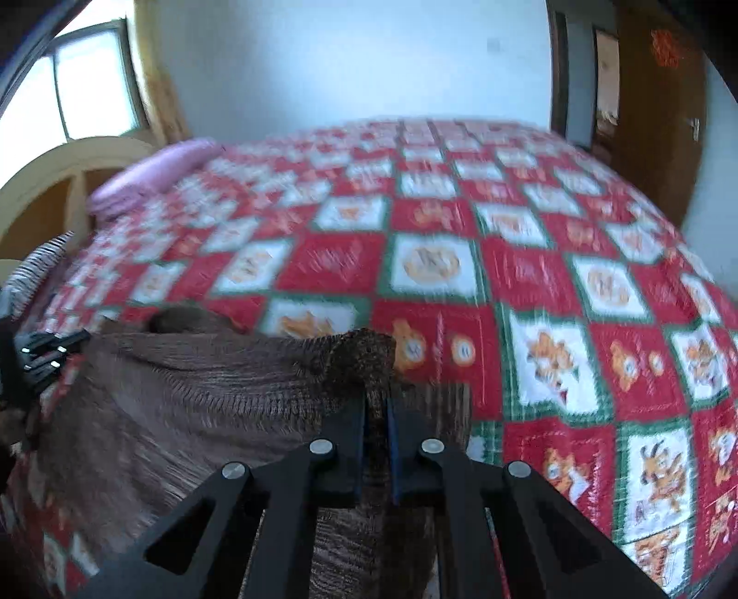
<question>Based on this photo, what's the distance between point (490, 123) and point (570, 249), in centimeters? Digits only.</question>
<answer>80.2</answer>
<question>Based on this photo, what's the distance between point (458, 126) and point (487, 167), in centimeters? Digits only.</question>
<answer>44.7</answer>
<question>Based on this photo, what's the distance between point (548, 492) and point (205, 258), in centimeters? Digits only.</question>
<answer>43.1</answer>
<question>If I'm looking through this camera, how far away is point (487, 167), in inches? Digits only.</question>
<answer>17.0</answer>
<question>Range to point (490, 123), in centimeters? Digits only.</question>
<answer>75.2</answer>
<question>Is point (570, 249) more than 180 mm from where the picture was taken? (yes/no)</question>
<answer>Yes</answer>
